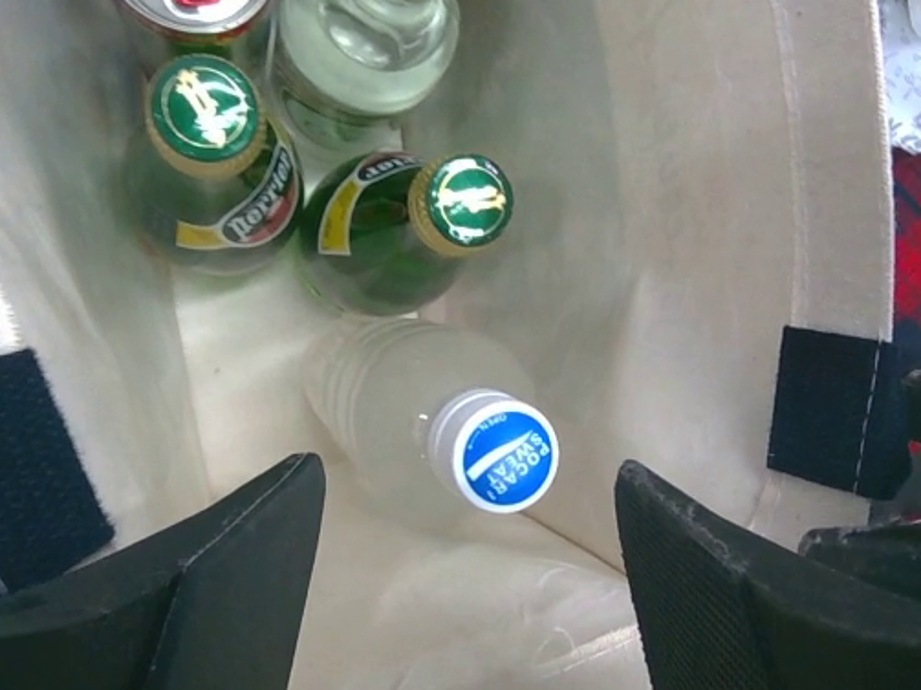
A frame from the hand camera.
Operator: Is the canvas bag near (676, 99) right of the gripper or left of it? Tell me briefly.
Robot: Going by the photo, right.
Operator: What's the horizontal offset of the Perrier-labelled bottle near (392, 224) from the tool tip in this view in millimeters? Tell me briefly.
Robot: Close to 24 millimeters left.
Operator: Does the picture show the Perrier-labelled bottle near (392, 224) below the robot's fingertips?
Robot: No.
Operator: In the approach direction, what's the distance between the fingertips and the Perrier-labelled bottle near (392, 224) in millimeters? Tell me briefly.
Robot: Estimated 106 millimeters.
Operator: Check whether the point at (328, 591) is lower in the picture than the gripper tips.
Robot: Yes.
